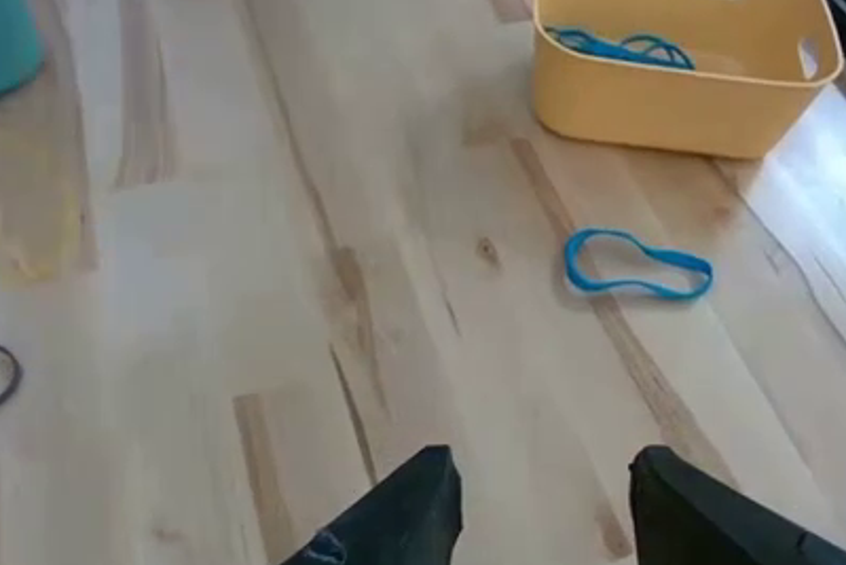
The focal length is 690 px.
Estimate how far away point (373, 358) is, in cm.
29.6
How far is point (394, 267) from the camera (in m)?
0.321
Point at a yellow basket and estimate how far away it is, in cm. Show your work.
Location: (720, 111)
Edge pixels: (536, 73), (838, 73)
Span in pixels = 838 - 536 = 302 px
Actual span ≈ 15.0 cm
Depth = focal length × actual span / span in pixels = 690 × 15.0 / 302 = 34.3 cm
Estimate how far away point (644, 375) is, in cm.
30.5
